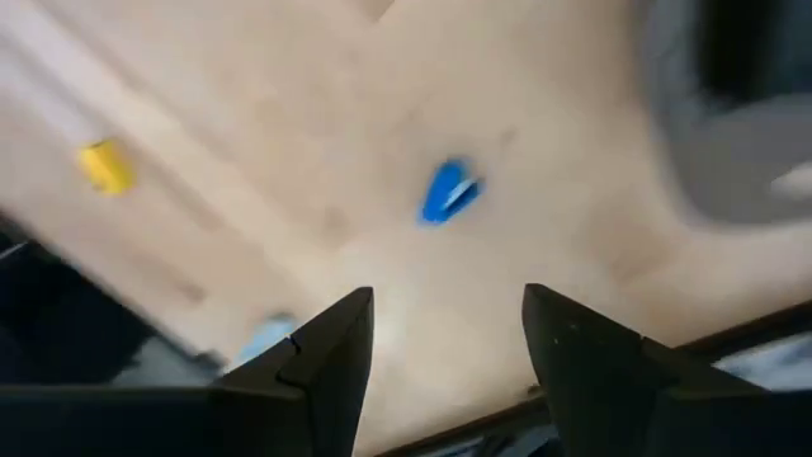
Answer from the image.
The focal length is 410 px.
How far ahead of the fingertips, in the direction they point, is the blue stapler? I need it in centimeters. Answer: 13.8 centimetres
